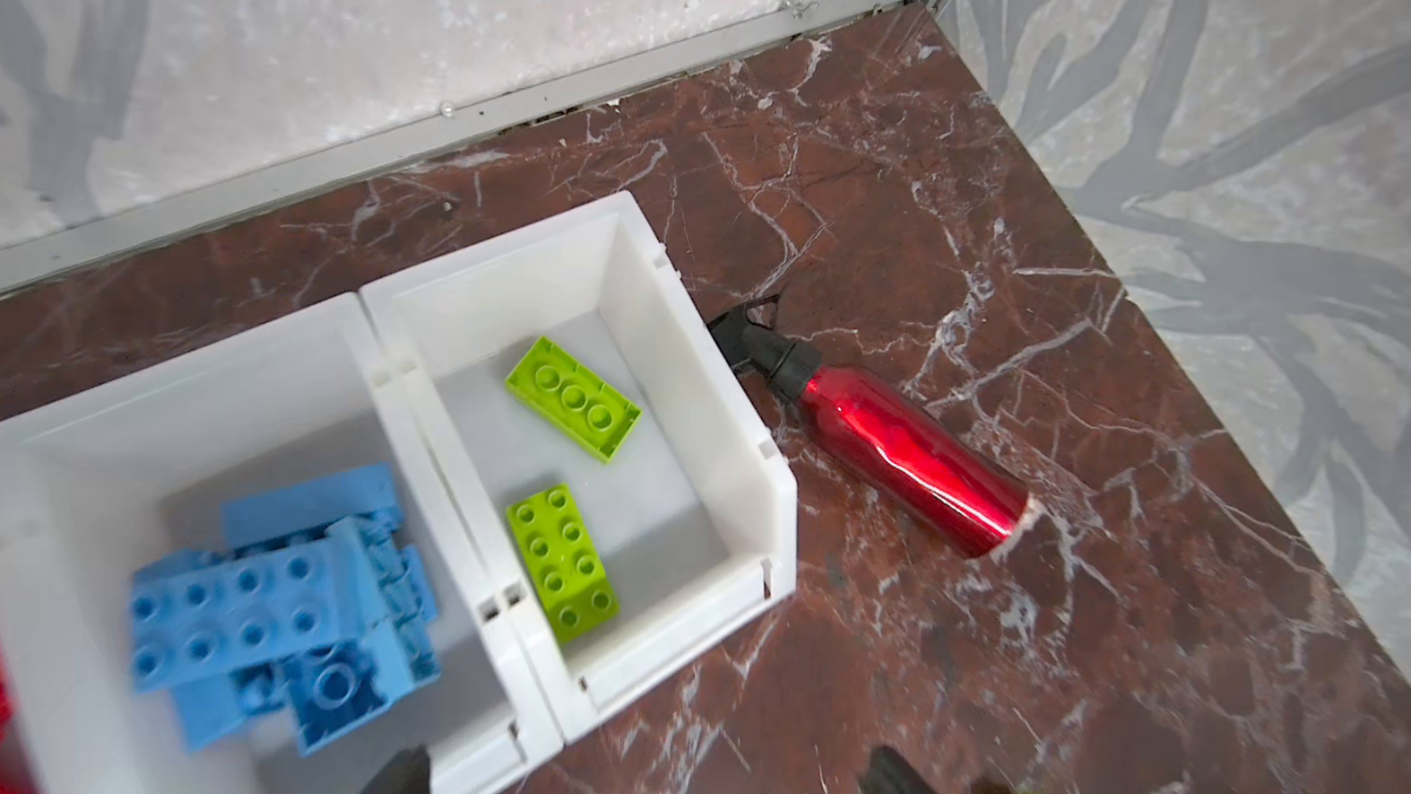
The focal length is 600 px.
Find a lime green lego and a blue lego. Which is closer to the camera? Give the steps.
Lime green lego: at (551, 381), depth ≈ 30.4 cm
Blue lego: at (252, 609), depth ≈ 19.6 cm
Depths: 19.6 < 30.4
Answer: blue lego
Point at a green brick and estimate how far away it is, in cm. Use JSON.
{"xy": [545, 519], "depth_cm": 28.2}
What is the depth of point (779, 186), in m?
0.385
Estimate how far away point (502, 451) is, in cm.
29.8
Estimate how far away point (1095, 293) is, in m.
0.413
